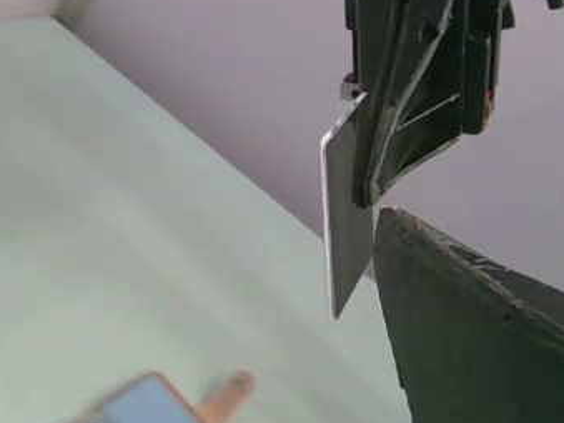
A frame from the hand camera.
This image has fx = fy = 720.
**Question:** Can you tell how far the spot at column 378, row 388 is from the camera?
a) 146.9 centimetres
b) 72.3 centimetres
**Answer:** b)

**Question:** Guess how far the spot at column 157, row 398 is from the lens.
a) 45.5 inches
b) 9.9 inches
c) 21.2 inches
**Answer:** c)

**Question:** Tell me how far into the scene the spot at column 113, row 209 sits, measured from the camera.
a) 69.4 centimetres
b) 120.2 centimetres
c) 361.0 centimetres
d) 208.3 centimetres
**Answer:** a)

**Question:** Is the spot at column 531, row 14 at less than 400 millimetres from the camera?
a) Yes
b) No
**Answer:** b)

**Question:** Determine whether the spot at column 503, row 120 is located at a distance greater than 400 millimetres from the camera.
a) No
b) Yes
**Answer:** b)

